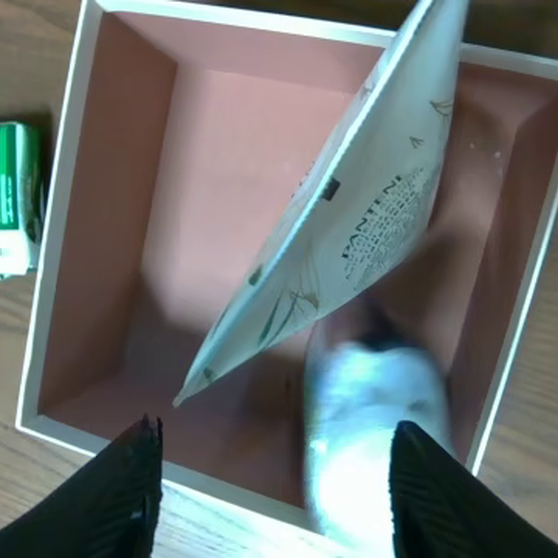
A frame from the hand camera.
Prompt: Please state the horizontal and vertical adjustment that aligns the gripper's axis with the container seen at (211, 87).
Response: The gripper should go 37 millimeters to the left and 51 millimeters up.

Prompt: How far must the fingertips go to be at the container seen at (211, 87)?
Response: Something like 239 millimeters.

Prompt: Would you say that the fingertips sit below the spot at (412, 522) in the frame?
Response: No.

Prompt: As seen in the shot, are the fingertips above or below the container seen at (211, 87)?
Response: In the shot, the fingertips are below the container seen at (211, 87).

